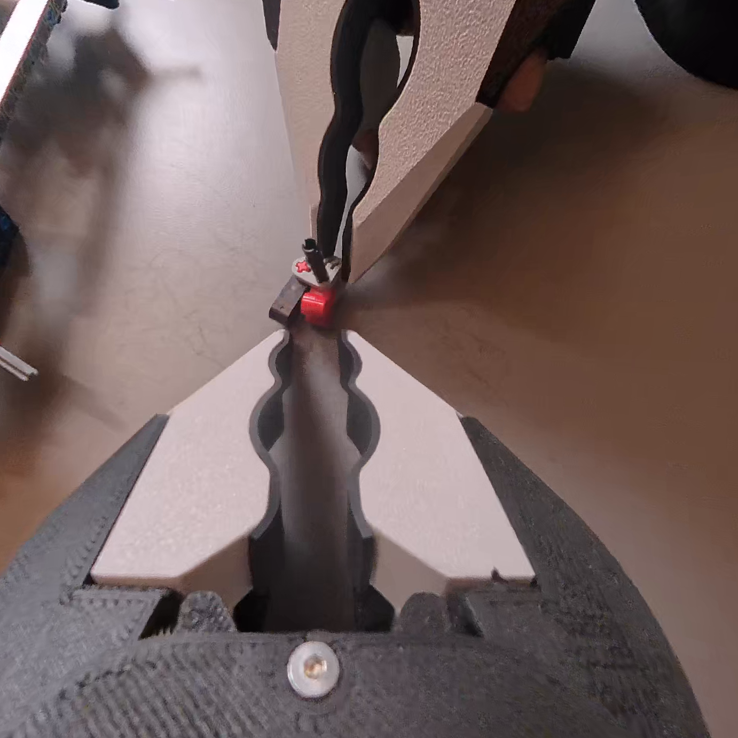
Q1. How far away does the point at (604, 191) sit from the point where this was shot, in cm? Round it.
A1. 19 centimeters

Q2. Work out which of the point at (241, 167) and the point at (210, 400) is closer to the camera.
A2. the point at (210, 400)

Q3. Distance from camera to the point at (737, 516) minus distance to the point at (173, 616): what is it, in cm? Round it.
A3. 10 centimeters

